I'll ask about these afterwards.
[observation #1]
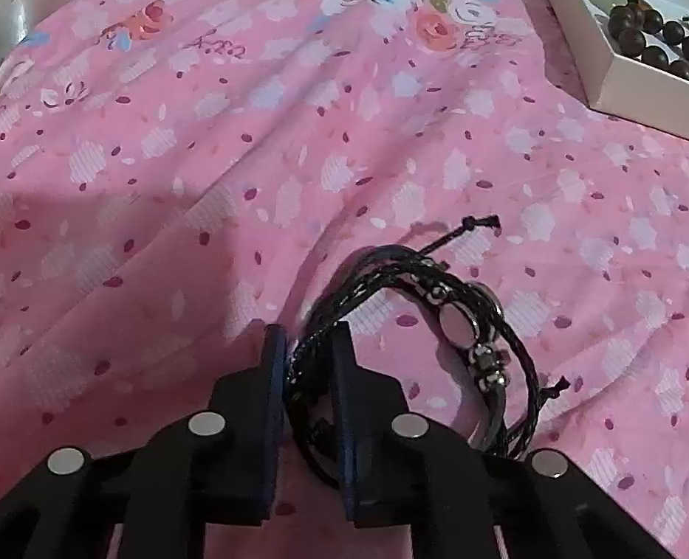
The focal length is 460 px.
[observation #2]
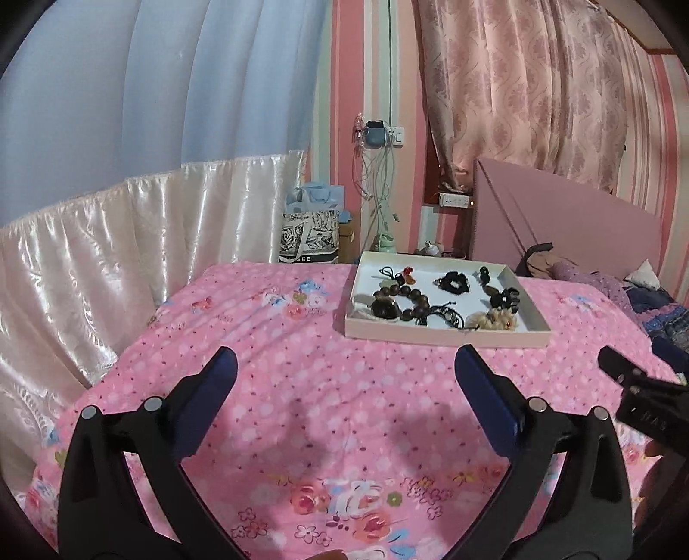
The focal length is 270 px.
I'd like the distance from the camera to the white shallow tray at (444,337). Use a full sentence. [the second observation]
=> The white shallow tray at (444,337) lies at roughly 34.4 cm from the camera.
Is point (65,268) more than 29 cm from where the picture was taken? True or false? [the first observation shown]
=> False.
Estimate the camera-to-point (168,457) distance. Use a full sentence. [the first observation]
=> Point (168,457) is at a depth of 6.9 cm.
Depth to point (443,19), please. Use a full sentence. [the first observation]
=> The depth of point (443,19) is 21.8 cm.
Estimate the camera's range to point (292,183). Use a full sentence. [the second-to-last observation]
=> Seen from the camera, point (292,183) lies at a depth of 14.6 cm.
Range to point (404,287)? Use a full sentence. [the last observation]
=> Seen from the camera, point (404,287) lies at a depth of 46.5 cm.
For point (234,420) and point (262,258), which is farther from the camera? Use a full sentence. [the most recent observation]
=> Of point (234,420) and point (262,258), the one sitting further away is point (262,258).
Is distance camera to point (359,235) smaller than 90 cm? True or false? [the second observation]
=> False.
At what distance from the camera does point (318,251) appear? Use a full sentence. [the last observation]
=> The distance from the camera to point (318,251) is 88.2 cm.
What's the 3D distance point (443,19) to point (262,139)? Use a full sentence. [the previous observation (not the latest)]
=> The 3D distance between point (443,19) and point (262,139) comes to 14.5 cm.
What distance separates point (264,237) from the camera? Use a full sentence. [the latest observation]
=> Looking through the camera, point (264,237) is about 69.6 cm away.
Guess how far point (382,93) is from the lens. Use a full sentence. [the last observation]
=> Along the camera's viewing axis, point (382,93) is 98.9 cm out.
